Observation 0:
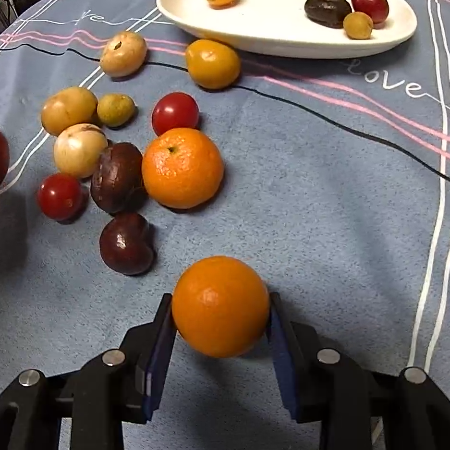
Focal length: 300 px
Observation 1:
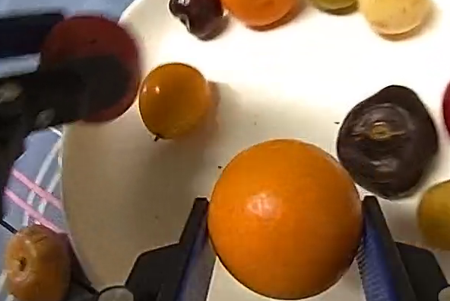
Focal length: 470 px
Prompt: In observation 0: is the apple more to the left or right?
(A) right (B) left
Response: (A) right

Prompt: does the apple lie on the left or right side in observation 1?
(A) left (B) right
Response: (A) left

